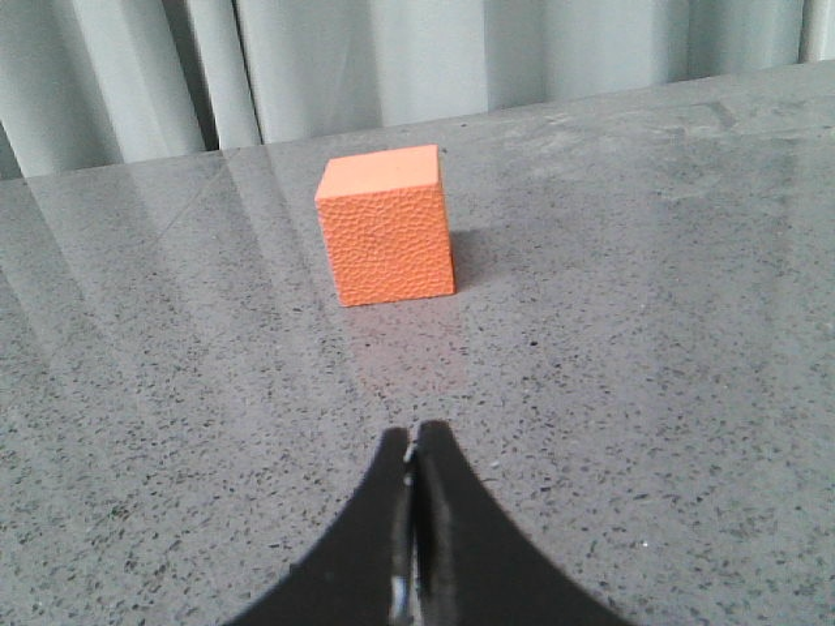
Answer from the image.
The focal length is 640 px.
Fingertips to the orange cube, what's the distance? 0.200m.
